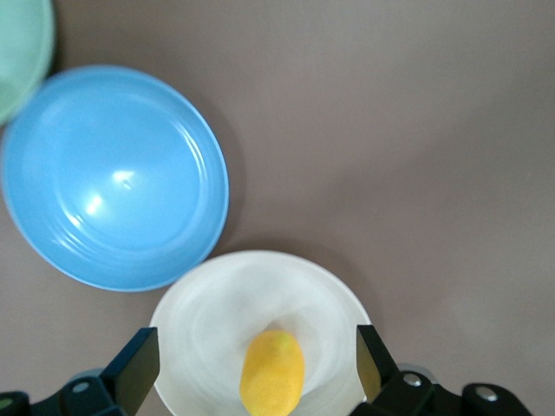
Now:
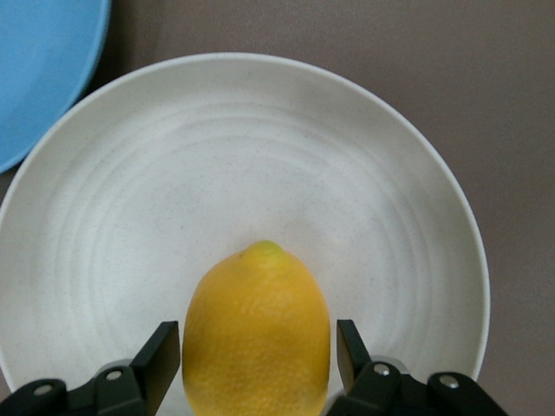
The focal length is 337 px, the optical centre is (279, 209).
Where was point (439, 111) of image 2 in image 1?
[373, 263]
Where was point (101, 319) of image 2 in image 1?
[191, 348]
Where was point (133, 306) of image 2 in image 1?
[207, 343]
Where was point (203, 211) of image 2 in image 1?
[249, 303]
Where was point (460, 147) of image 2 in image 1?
[381, 281]
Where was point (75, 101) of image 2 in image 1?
[199, 258]
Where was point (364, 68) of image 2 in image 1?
[338, 240]
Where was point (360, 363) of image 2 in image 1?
on the gripper
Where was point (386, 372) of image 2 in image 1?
on the gripper
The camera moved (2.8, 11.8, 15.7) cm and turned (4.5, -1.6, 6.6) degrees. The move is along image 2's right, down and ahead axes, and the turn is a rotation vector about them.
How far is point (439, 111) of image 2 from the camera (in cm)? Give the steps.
Match in image 1: (373, 263)
Lens distortion: small
With the camera's turn undone = (373, 263) rotated by (-4.5, 1.6, -6.6) degrees = (392, 279)
Disparity in y = 279 - 111 = 168 px
Pixels from centre = 279 - 209 = 70 px
Depth = (focal length * move down - pixels from centre * move ahead) / disparity = (337 * 11.8 - 70 * 15.7) / 168 = (3976.6 - 1099) / 168 = 2877.6 / 168 = 17.1 cm
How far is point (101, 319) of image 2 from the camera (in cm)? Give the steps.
Match in image 1: (191, 348)
Lens distortion: small
With the camera's turn undone = (191, 348) rotated by (-4.5, 1.6, -6.6) degrees = (216, 388)
Disparity in x = 216 - 101 = 115 px
Pixels from centre = 216 - 279 = -63 px
Depth = (focal length * move right - pixels from centre * move ahead) / disparity = (337 * 2.8 - (-63) * 15.7) / 115 = (943.6 - (-989.1)) / 115 = 1932.7 / 115 = 16.8 cm
